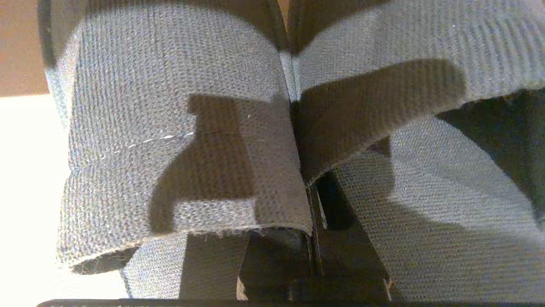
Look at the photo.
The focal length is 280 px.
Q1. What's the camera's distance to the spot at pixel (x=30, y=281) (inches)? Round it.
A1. 8

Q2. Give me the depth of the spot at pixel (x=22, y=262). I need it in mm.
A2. 205

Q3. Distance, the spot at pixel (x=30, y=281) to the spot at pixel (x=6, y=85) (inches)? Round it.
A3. 6

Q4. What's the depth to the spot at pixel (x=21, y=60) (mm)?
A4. 161

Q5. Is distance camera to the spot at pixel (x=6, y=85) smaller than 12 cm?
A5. No.

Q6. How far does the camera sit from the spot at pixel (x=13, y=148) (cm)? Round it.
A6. 15

